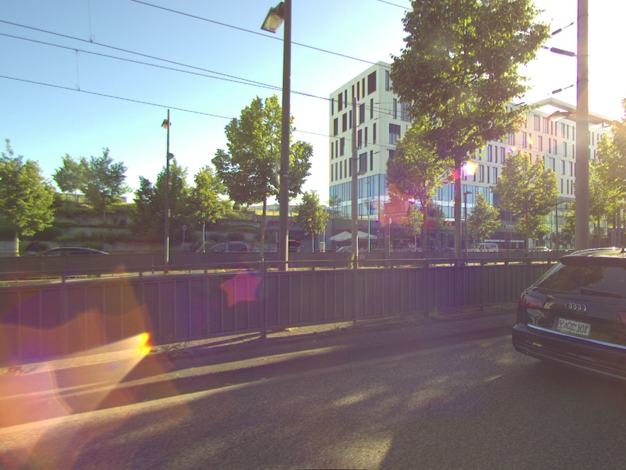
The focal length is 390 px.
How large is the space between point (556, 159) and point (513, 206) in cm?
5520

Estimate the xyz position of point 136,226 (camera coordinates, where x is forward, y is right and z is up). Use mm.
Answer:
(38550, -17003, 783)

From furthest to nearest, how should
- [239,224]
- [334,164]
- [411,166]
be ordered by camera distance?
[334,164], [239,224], [411,166]

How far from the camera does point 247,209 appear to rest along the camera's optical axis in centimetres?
5422

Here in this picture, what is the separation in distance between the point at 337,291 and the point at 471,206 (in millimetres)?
40599

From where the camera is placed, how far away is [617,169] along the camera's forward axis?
11949 mm

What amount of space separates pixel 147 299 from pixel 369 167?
5051 centimetres

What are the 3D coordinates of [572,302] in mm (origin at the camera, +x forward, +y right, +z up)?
(3057, 2153, -538)

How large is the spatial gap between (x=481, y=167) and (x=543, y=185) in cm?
3756

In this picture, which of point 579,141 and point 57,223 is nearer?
point 579,141

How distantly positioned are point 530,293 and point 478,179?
6321 cm

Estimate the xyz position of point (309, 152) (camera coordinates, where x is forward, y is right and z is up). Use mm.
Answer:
(17106, -120, 3519)

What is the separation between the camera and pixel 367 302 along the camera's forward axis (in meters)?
5.75

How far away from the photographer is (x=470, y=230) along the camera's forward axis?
138 ft

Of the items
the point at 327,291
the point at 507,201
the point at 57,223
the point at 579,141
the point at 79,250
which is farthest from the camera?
the point at 57,223

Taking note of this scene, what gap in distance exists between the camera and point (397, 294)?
6.08 m

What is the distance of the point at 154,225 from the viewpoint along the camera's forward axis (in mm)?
38479

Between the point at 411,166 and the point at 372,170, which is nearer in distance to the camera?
the point at 411,166

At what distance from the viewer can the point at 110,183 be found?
133ft

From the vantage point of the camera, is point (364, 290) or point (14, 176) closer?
point (364, 290)

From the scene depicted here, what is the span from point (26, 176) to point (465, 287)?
24.7 meters

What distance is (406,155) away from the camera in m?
20.7

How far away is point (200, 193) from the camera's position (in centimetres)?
2719
